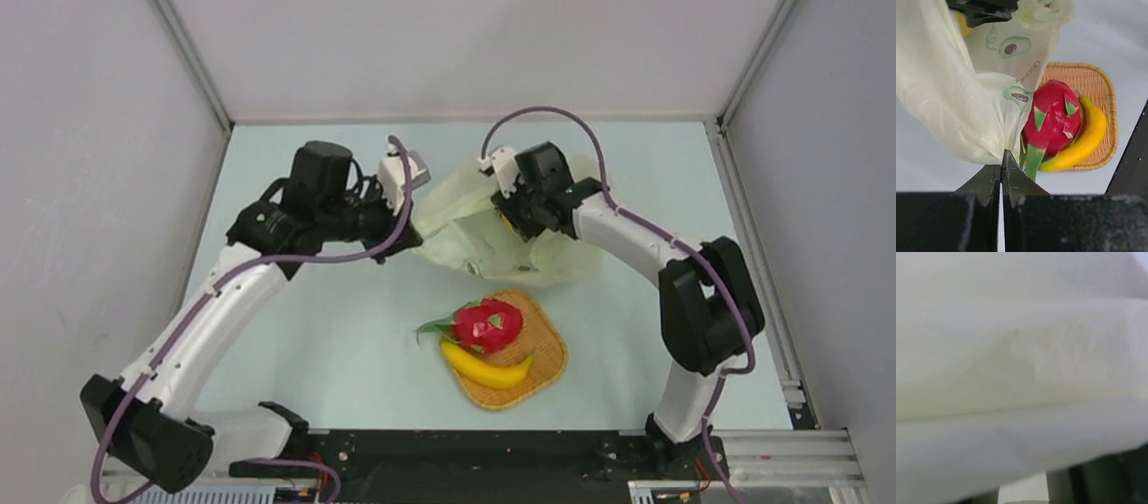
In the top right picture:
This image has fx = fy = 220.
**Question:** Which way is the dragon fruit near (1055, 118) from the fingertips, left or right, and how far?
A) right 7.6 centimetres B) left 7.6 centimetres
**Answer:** A

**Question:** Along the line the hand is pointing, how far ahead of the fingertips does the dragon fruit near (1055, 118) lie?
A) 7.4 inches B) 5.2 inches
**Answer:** B

